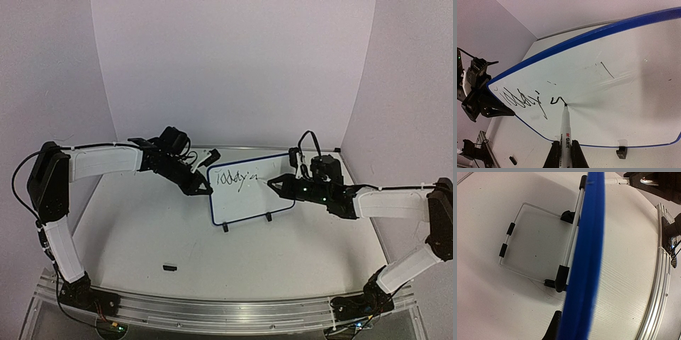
Operator: Pixel (594,153) to the white marker pen at (566,135), how far?
Robot: Approximately 18.1cm
Operator: how far away is pixel (577,72) from the fresh squiggle at (556,102)
Robot: Approximately 5.9cm
Operator: Between the fresh squiggle at (556,102) and pixel (549,128), which is nearer the lens?
Robot: The fresh squiggle at (556,102)
Operator: At what distance from the camera does the white marker pen at (566,135) appear?
Robot: Approximately 9.9cm
Operator: Depth-wise, which is further back, pixel (492,45) or pixel (577,72)?
Robot: Pixel (492,45)
Operator: Of the two, pixel (541,69) and pixel (529,89), which one is farther back?
Robot: Pixel (529,89)
